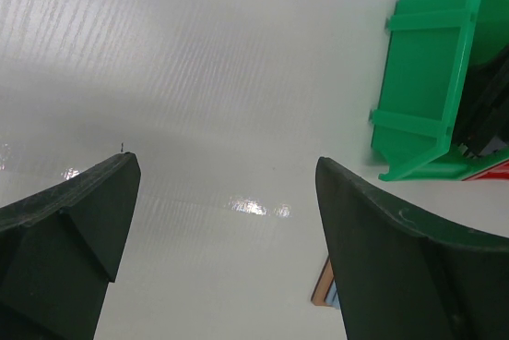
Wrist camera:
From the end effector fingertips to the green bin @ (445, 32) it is 24.1 cm.
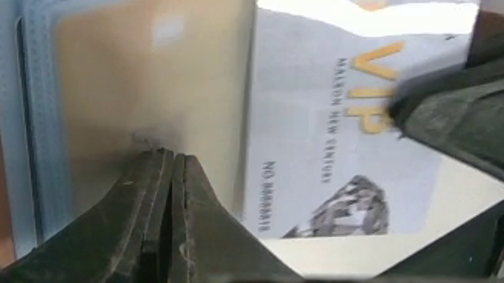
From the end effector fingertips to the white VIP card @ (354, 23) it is 5.7 cm.
